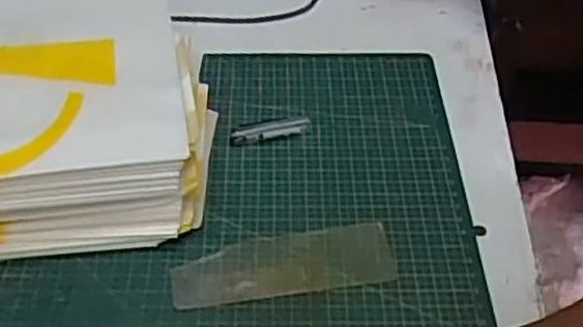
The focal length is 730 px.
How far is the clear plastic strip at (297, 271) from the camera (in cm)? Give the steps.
Edge pixels: (170, 281), (392, 250)
Real size ≈ 12.7 cm
Apparent size = sqrt((392 - 170)^2 + (281 - 250)^2) = 224 px
Depth = focal length * real size / apparent size = 730 * 12.7 / 224 = 41.4 cm
